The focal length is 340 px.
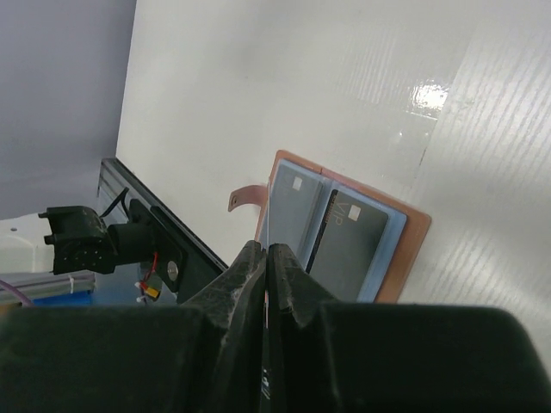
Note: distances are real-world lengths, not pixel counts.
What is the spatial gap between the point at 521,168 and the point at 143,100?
0.547 m

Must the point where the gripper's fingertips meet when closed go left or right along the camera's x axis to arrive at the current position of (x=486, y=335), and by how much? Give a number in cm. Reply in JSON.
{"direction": "right", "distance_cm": 2.2}

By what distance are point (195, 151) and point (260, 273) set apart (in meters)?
0.373

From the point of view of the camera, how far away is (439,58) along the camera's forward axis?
0.223 metres

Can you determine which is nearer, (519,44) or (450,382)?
(450,382)

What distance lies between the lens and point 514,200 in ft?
0.637

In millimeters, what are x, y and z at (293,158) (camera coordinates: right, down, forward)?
(19, -43, 319)

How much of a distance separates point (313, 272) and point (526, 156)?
17.4 cm

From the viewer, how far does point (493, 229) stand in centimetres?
20.2

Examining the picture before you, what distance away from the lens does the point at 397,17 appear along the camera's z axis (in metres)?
0.243

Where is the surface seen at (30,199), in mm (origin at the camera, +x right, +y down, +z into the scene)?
(-488, -10, 672)

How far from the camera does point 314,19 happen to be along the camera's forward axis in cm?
29.8

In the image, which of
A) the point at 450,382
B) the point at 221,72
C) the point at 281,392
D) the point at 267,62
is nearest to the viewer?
the point at 450,382

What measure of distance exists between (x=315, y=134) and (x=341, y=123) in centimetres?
2.8

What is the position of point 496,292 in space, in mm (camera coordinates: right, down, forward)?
(134, 54, 201)

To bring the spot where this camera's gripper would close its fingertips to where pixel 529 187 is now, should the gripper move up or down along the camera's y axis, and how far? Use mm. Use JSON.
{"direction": "up", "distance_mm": 28}

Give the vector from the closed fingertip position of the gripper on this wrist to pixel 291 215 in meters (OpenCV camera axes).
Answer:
(0.019, -0.008, 0.164)

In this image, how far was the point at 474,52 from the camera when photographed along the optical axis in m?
0.208

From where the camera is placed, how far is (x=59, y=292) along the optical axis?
0.713 meters

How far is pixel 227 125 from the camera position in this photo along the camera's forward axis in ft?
1.294

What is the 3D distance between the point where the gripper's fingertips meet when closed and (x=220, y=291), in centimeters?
6.6

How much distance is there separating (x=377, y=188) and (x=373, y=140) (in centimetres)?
3.7

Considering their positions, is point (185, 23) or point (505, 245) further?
point (185, 23)

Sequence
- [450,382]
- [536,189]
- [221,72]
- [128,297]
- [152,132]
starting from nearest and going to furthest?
[450,382] → [536,189] → [221,72] → [152,132] → [128,297]

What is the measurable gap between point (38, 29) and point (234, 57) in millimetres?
425

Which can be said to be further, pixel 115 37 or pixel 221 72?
pixel 115 37

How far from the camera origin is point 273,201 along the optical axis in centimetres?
33.1
